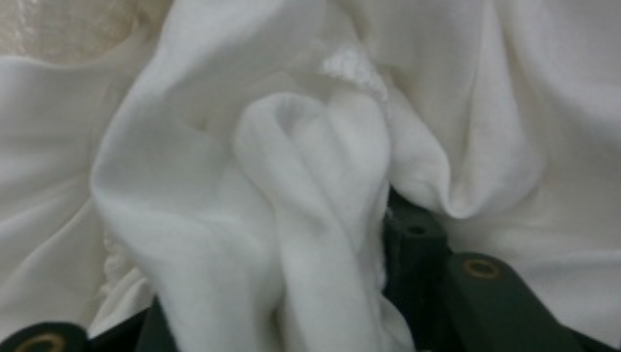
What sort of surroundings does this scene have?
It is a close-up almost filled with rumpled white cloth, so little of the wider setting can be seen.
Is the spot at pixel <585, 155> nearer the camera than the spot at pixel <306, 308>, or is it the reverse? Answer in a sentence.
Of the spot at pixel <585, 155> and the spot at pixel <306, 308>, the shallower in depth is the spot at pixel <306, 308>.
Next: the spot at pixel <482, 163> or the spot at pixel <295, 240>, which is closer to the camera? Answer in a sentence.
The nearer to the camera, of the spot at pixel <482, 163> and the spot at pixel <295, 240>, is the spot at pixel <295, 240>.
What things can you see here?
White fabric and dark gripper parts
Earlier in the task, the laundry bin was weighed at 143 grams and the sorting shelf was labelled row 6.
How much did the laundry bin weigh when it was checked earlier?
143 grams
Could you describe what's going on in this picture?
Soft white fabric fills most of the view, bunched into thick folds. Dark gripper parts with brass-coloured round fittings show along the bottom, and part of the cloth hangs between them.
